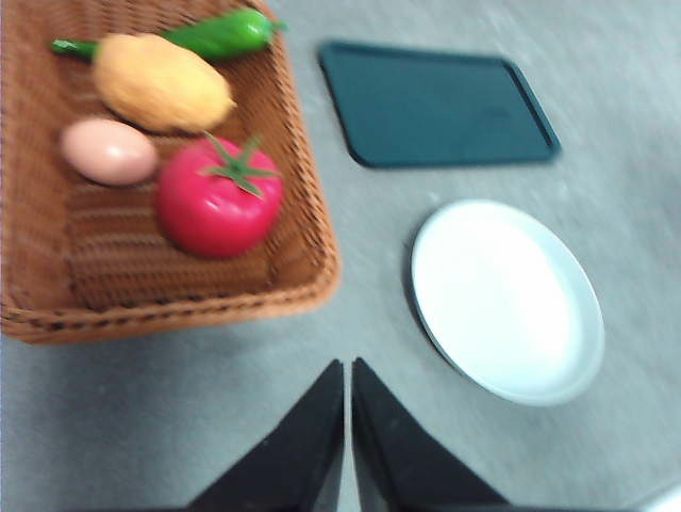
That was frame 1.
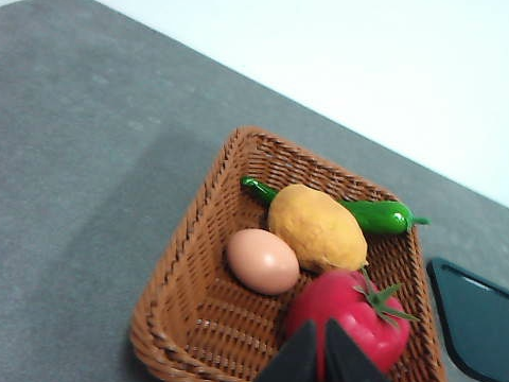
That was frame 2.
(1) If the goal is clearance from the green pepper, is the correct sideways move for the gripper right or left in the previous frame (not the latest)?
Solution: right
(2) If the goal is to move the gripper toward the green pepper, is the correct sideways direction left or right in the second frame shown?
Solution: right
